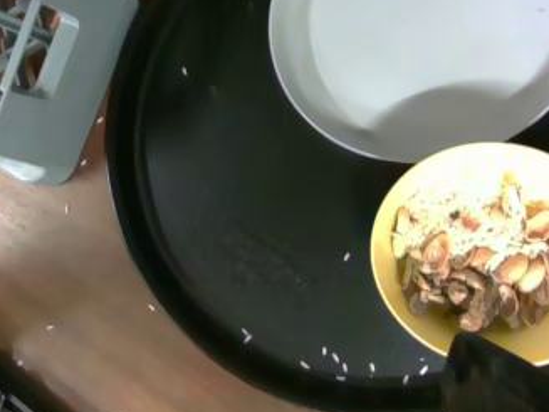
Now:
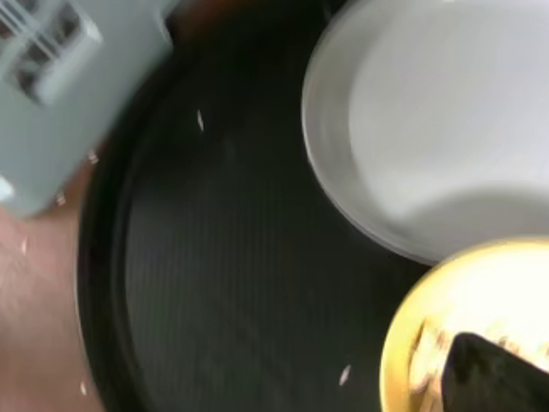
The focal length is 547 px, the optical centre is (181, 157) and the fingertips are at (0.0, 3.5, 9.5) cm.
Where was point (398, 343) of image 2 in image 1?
[381, 231]
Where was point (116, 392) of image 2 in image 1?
[179, 306]
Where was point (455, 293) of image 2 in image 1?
[420, 183]
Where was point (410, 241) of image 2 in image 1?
[377, 145]
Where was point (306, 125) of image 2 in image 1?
[276, 62]
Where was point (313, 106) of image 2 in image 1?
[278, 42]
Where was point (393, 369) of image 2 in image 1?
[380, 246]
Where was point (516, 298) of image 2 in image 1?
[464, 177]
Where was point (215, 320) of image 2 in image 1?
[239, 234]
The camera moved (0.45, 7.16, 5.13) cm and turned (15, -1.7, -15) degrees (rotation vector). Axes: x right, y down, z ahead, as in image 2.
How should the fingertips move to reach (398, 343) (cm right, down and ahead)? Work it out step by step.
Same point in image 1: (381, 231)
Lens distortion: small
Corrected for the turn = (381, 231) rotated by (-15, 1.7, 15) degrees = (369, 445)
Disparity in y = 445 − 343 = 102 px
Pixels from centre = 445 − 157 = 288 px
Depth = (focal length × move down − pixels from centre × move ahead) / disparity = (547 × 7.16 − 288 × 5.13) / 102 = (3916.52 − 1477.44) / 102 = 2439.08 / 102 = 23.9 cm
Right of the camera = (x − centre x) × depth / focal length = (398 − 181) × 23.9 / 547 = 9.5 cm
Down from the camera = (y − centre y) × depth / focal length = (343 − 157) × 23.9 / 547 = 8.1 cm
From the fingertips = (right, down, depth) − fingertips = (9.5, 8.1, 23.9) − (0.0, 3.5, 9.5) = (9.5, 4.6, 14.4) cm
Would closing now pinch that exact spot? no
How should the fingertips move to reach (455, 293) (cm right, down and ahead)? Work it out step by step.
Same point in image 1: (420, 183)
Lens distortion: small
Corrected for the turn = (420, 183) rotated by (-15, 1.7, 15) degrees = (420, 402)
Disparity in y = 402 − 293 = 109 px
Pixels from centre = 402 − 157 = 245 px
Depth = (focal length × move down − pixels from centre × move ahead) / disparity = (547 × 7.16 − 245 × 5.13) / 109 = (3916.52 − 1256.85) / 109 = 2659.67 / 109 = 24.4 cm
Right of the camera = (x − centre x) × depth / focal length = (455 − 181) × 24.4 / 547 = 12.2 cm
Down from the camera = (y − centre y) × depth / focal length = (293 − 157) × 24.4 / 547 = 6.1 cm
From the fingertips = (right, down, depth) − fingertips = (12.2, 6.1, 24.4) − (0.0, 3.5, 9.5) = (12.2, 2.6, 14.9) cm
Would closing now pinch that exact spot? no
